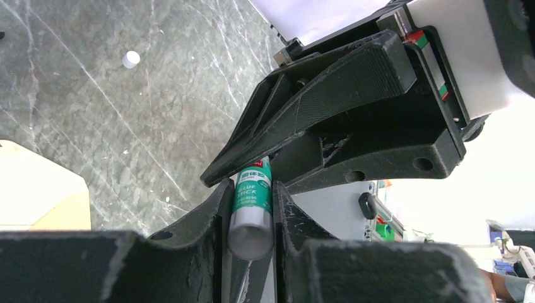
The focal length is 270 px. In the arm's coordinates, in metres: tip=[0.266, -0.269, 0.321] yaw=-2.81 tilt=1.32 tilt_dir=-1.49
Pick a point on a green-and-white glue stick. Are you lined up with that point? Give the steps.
Green-and-white glue stick: at (252, 199)
Where the gripper would land if lowered vertically: (101, 218)
Error right in the picture ≈ -0.019 m, ignoring height (the point only appears right of the landing spot because of the viewpoint)
Error up in the picture ≈ -0.012 m, ignoring height (the point only appears above the landing spot because of the viewpoint)
Picture right, in the arm's axes = (cos(yaw), sin(yaw)) = (cos(-2.81), sin(-2.81)) = (-0.946, -0.326)
Picture up, in the arm's axes = (-sin(yaw), cos(yaw)) = (0.326, -0.946)
Move = error right * picture right + error up * picture up = -0.019 * (-0.946, -0.326) + (-0.012) * (0.326, -0.946) = (0.014, 0.018) m
New position = tip + move = (0.266, -0.269) + (0.014, 0.018) = (0.280, -0.251) m
Length of the move = sqrt(0.014^2 + 0.018^2) = 0.023 m
Lined up (within 0.02 m)? 0.023 >= 0.02, so no
